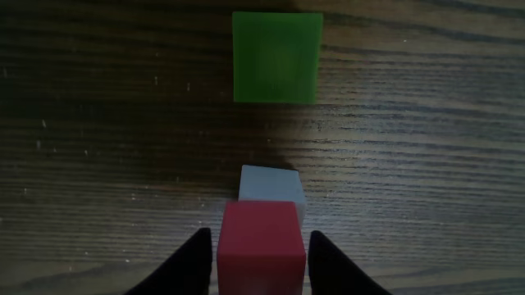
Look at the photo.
Operator: A scan reads the image's pixels row by row starting from the bottom. Which does it reach first, the red cube at x=262, y=251 or the green cube at x=276, y=56?
1. the red cube
2. the green cube
Robot: 1
Operator: Were the photo printed and hung upside down on a wall, which of the white cube at x=272, y=188 or the red cube at x=262, y=251 would be seen nearer the ceiling?
1. the red cube
2. the white cube
Robot: 1
